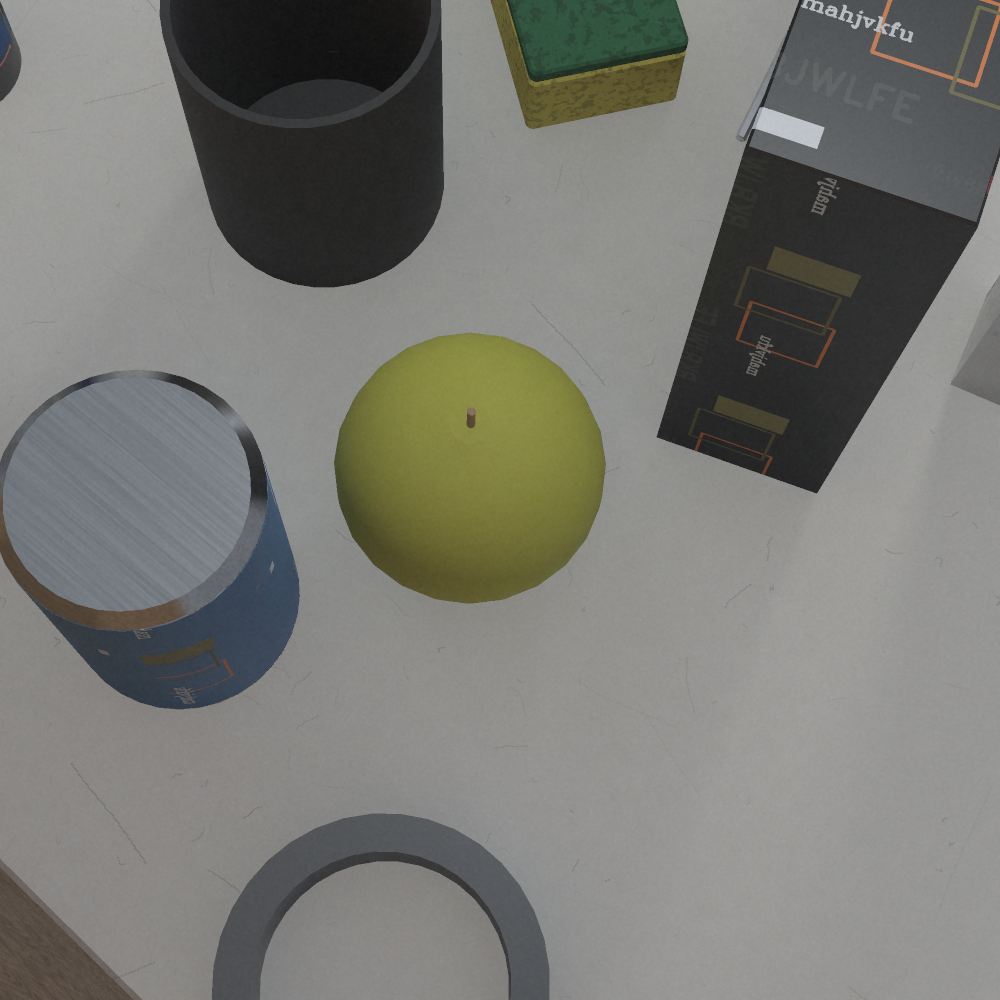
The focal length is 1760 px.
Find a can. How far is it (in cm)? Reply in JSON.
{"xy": [150, 536], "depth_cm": 46.6}
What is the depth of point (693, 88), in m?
0.64
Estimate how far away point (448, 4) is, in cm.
64.8
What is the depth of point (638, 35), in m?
0.60
